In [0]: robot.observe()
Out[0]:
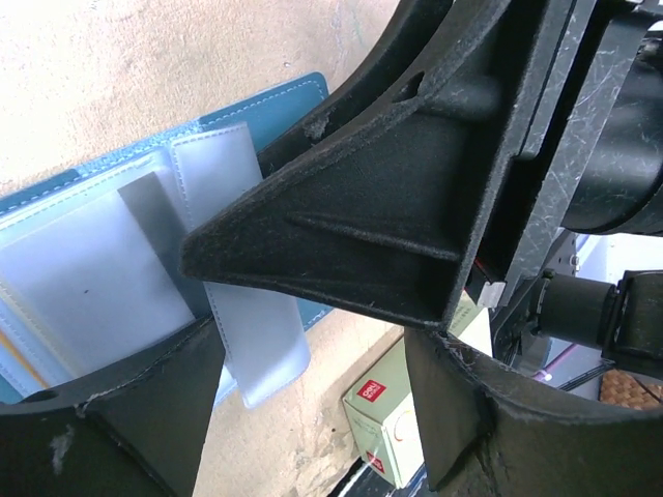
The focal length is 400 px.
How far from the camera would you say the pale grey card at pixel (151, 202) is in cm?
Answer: Approximately 13.9 centimetres.
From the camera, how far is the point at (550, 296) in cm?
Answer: Approximately 37.4 centimetres.
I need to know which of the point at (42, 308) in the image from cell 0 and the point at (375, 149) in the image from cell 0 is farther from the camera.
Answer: The point at (42, 308) in the image from cell 0.
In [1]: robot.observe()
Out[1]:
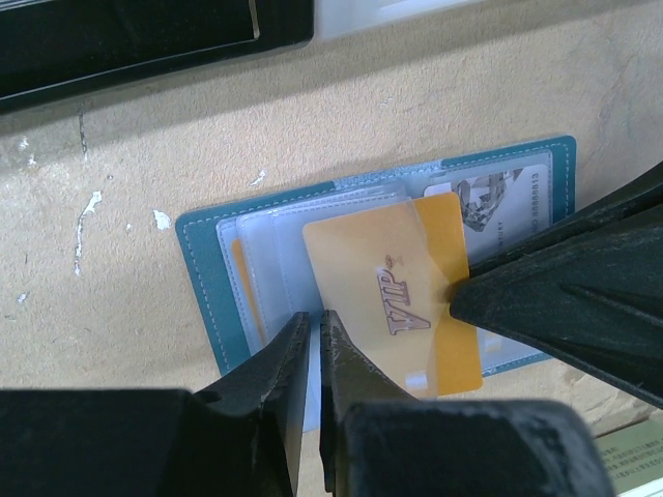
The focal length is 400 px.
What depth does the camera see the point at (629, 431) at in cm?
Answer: Approximately 23.5 centimetres.
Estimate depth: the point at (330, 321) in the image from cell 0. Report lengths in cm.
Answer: Approximately 21.3 centimetres.
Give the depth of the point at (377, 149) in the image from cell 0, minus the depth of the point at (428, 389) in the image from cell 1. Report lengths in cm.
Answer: -6.2 centimetres.
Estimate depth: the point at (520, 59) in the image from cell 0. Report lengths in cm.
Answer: Approximately 8.5 centimetres.
